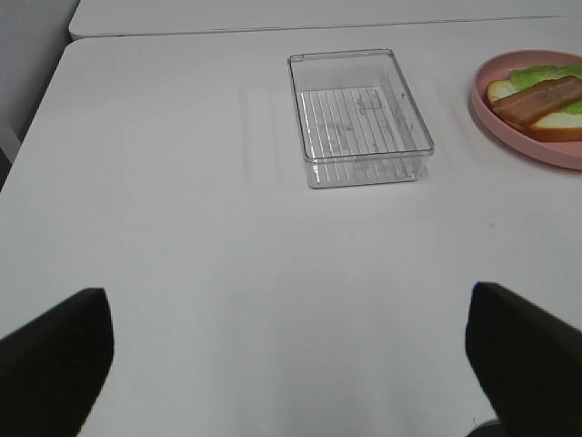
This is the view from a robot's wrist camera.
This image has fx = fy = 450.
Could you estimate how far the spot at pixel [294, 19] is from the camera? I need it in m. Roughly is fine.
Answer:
0.72 metres
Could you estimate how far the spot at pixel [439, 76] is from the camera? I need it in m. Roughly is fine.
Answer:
0.61 metres
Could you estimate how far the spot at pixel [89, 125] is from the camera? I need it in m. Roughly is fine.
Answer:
0.55 metres
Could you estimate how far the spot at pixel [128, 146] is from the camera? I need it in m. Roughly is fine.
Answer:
0.52 metres
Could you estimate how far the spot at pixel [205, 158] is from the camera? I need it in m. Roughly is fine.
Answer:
0.51 metres
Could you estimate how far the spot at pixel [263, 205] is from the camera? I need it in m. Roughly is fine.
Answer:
0.46 metres
